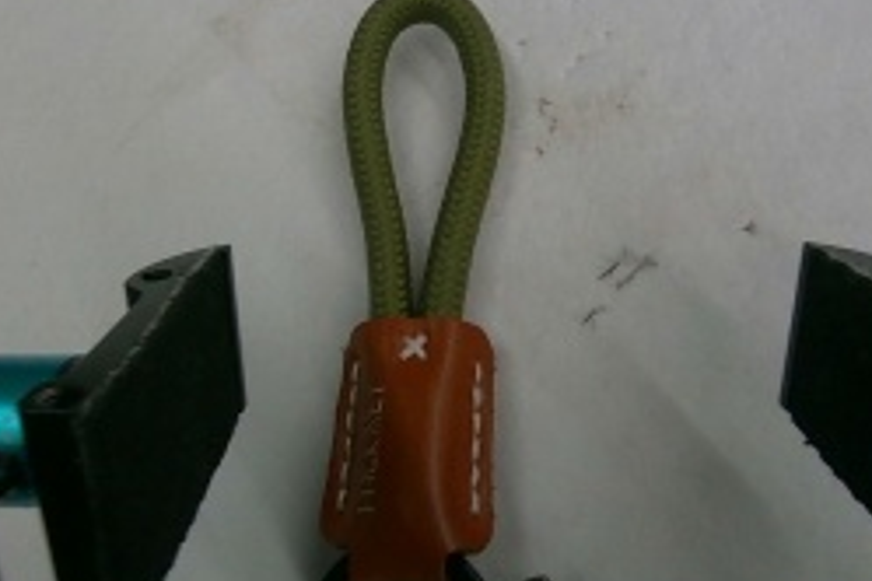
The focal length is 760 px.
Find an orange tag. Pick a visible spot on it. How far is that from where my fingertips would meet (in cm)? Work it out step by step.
Where the fingertips would meet: pixel (494, 305), depth ≈ 11.2 cm
Orange tag: pixel (404, 498), depth ≈ 10.4 cm
Forward = object depth − fingertip depth = 10.4 − 11.2 = -0.8 cm
Right of the fingertips ≈ -1.3 cm
Down from the fingertips ≈ 2.6 cm
Distance = √(forward² + right² + down²) = √((-0.8)² + (-1.3)² + 2.6²) = 3.0 cm
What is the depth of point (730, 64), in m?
0.14
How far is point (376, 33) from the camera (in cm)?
13.9
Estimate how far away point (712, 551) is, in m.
0.11
